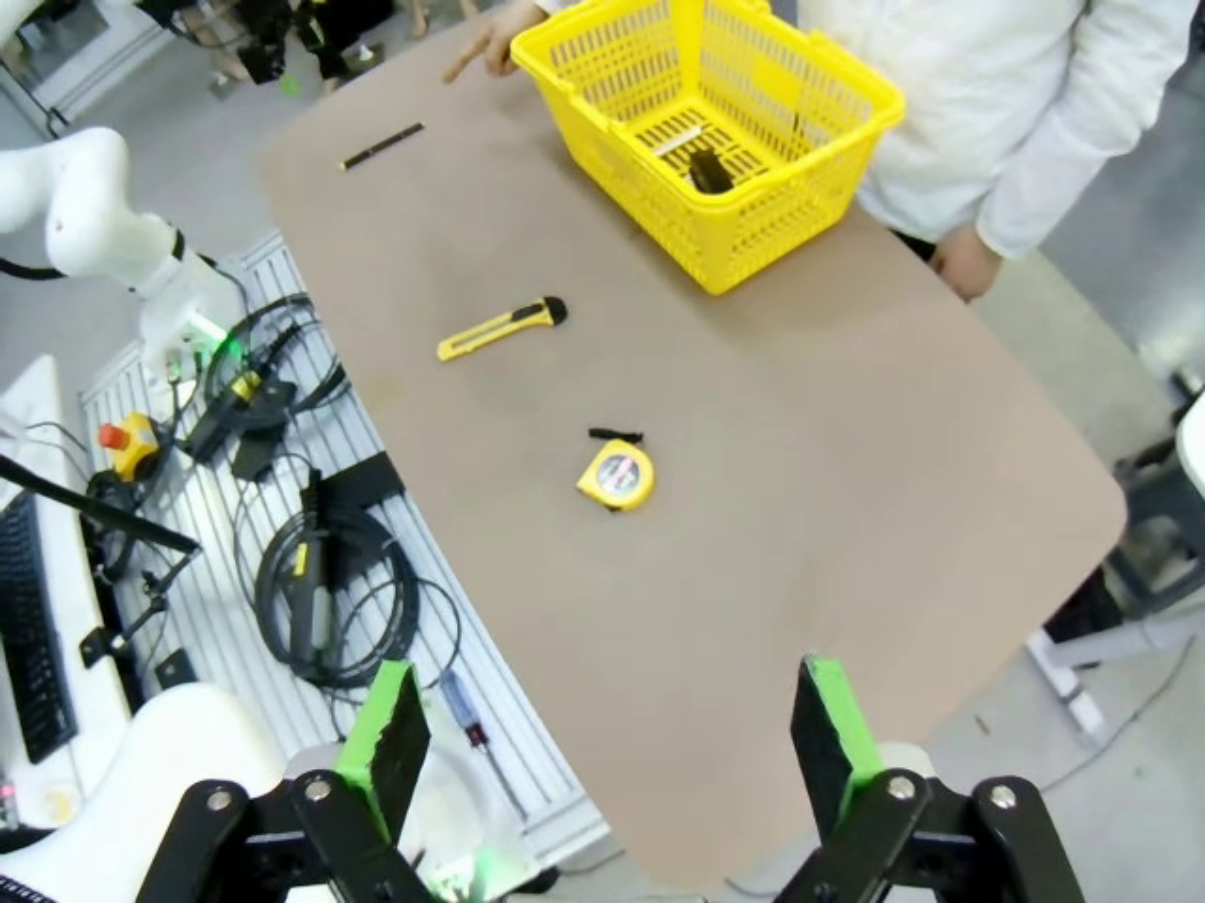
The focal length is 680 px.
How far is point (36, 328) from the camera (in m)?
2.191
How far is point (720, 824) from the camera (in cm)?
51.8
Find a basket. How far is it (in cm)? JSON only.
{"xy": [650, 83], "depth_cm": 75.6}
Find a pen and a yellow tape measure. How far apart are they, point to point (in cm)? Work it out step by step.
Pen: at (411, 130), depth ~ 86.6 cm
Yellow tape measure: at (616, 478), depth ~ 61.7 cm
Difference across the image ~ 56.6 cm
Depth difference = 86.6 - 61.7 = 24.9 cm
Straight-line distance = sqrt(difference across the image**2 + depth difference**2) = sqrt(56.6**2 + 24.9**2) = 61.8 cm
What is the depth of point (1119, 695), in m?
1.269
